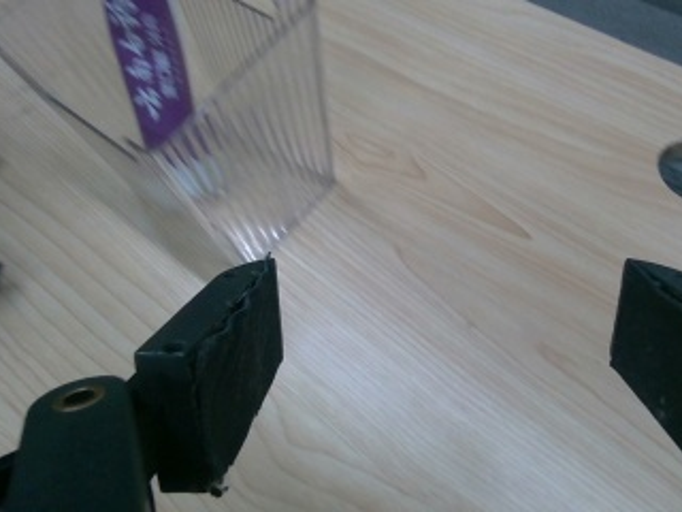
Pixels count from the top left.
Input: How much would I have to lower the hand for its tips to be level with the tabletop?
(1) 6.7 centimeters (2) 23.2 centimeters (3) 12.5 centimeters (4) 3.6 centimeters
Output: (3)
